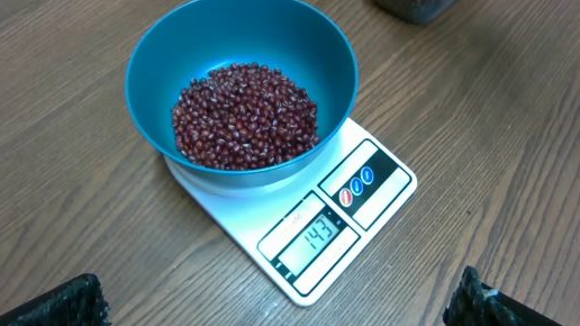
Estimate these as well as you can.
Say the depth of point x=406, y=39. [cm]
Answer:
42 centimetres.
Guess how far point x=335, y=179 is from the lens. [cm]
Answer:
31 centimetres.
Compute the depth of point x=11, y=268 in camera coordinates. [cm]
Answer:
29 centimetres.
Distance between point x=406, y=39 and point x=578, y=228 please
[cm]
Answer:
25 centimetres.
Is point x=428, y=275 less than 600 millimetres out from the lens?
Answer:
Yes.
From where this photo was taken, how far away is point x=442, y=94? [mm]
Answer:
385 millimetres.
